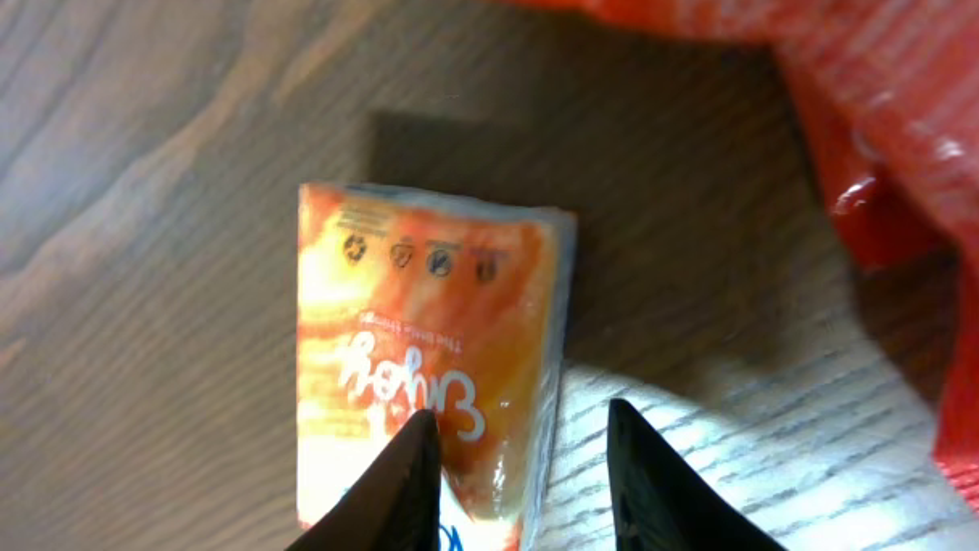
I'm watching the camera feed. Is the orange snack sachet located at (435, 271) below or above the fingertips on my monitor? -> Above
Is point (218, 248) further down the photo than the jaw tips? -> No
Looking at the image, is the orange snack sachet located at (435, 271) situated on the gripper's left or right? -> Left
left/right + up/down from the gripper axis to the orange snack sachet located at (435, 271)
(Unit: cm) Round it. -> Left by 1cm; up by 3cm
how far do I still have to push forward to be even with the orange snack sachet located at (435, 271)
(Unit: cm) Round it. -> 1cm
